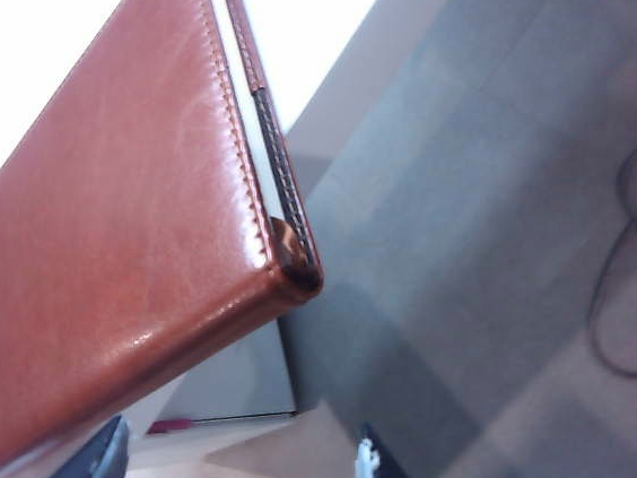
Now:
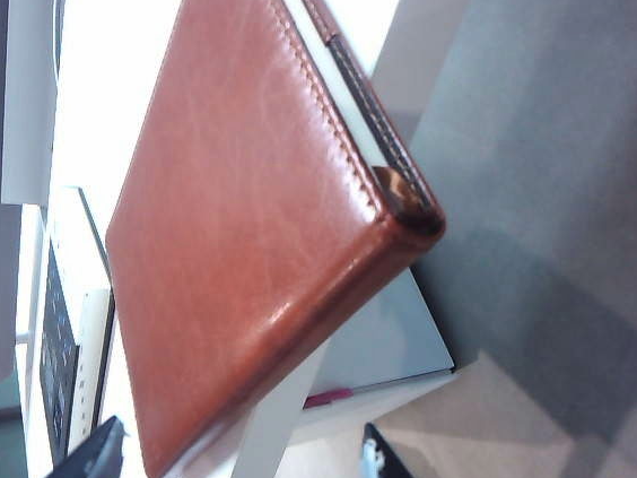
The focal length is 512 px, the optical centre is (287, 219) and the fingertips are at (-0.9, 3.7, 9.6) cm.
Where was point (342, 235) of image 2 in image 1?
[230, 274]
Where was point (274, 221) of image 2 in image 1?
[164, 245]
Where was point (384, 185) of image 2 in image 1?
[278, 237]
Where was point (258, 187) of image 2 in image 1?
[155, 208]
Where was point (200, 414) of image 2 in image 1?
[35, 425]
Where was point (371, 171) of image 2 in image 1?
[269, 221]
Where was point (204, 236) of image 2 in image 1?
[85, 243]
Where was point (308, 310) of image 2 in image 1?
[180, 338]
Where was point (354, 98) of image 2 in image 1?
[267, 150]
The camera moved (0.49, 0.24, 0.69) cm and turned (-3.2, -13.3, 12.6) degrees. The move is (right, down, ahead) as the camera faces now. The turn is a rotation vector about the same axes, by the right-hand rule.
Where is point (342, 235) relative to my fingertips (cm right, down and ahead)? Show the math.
Same point in image 1: (230, 274)
Lens distortion: small
With the camera's turn undone = (230, 274) rotated by (3.2, 13.3, -12.6) degrees = (359, 243)
Shift in x = 359 - 342 = 17 px
Pixels from centre = 359 - 287 = 72 px
Depth = (focal length * move right - pixels from centre * move ahead) / shift = (512 * 0.49 - 72 * 0.69) / 17 = (250.88 - 49.68) / 17 = 201.2 / 17 = 11.8 cm
Right of the camera = (x - centre x) * depth / focal length = (342 - 287) * 11.8 / 512 = 1.3 cm
Down from the camera = (y - centre y) * depth / focal length = (235 - 219) * 11.8 / 512 = 0.4 cm
From the fingertips = (right, down, depth) - fingertips = (1.3, 0.4, 11.8) - (-0.9, 3.7, 9.6) = (2.2, -3.3, 2.2) cm
Between the fingers? no
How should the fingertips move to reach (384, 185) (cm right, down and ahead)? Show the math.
Same point in image 1: (278, 237)
Lens distortion: small
With the camera's turn undone = (278, 237) rotated by (3.2, 13.3, -12.6) degrees = (399, 197)
Shift in x = 399 - 384 = 15 px
Pixels from centre = 399 - 287 = 112 px
Depth = (focal length * move right - pixels from centre * move ahead) / shift = (512 * 0.49 - 112 * 0.69) / 15 = (250.88 - 77.28) / 15 = 173.6 / 15 = 11.6 cm
Right of the camera = (x - centre x) * depth / focal length = (384 - 287) * 11.6 / 512 = 2.2 cm
Down from the camera = (y - centre y) * depth / focal length = (185 - 219) * 11.6 / 512 = -0.8 cm
From the fingertips = (right, down, depth) - fingertips = (2.2, -0.8, 11.6) - (-0.9, 3.7, 9.6) = (3.1, -4.5, 2.0) cm
Between the fingers? no
